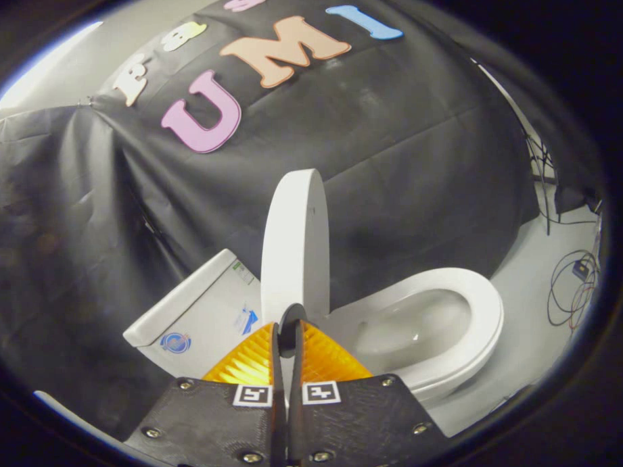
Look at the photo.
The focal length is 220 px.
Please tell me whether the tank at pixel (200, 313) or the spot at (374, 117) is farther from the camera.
I'd go with the spot at (374, 117).
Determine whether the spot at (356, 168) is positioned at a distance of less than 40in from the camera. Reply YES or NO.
YES
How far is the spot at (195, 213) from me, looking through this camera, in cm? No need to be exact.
Around 75cm.
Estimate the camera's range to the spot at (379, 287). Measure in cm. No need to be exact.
It's about 79cm away.
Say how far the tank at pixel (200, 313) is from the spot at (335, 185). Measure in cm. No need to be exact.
Somewhere around 55cm.
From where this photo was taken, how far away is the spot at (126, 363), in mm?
Close to 362mm.
